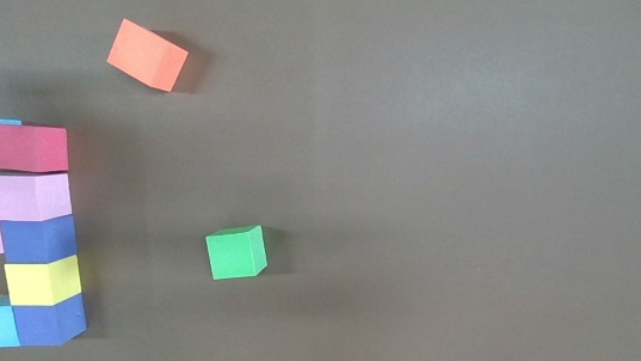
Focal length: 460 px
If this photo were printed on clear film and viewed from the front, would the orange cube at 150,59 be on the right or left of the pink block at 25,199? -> Right.
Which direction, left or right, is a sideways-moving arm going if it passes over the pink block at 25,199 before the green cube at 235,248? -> Right.
